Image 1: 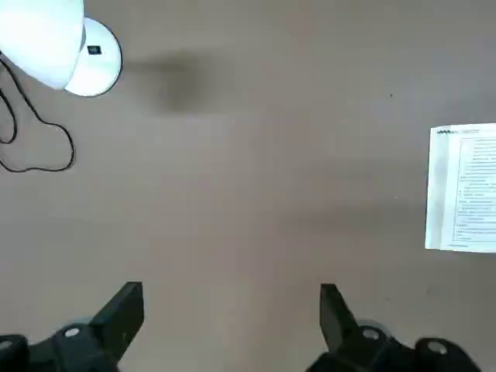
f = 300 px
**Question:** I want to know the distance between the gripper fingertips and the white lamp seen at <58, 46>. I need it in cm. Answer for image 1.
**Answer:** Distance is 30.0 centimetres.

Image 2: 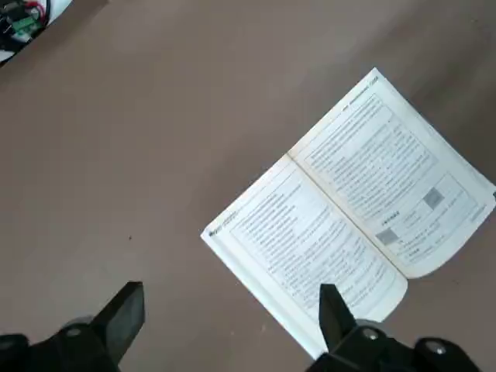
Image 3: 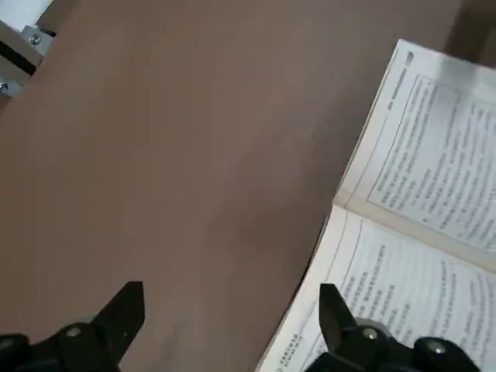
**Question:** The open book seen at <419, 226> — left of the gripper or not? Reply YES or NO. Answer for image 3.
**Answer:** NO.

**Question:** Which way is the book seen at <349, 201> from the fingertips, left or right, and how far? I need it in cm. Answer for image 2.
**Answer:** Should be 13.6 centimetres to the right.

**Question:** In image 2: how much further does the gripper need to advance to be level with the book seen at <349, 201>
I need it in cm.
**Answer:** The book seen at <349, 201> is 24.7 centimetres ahead.

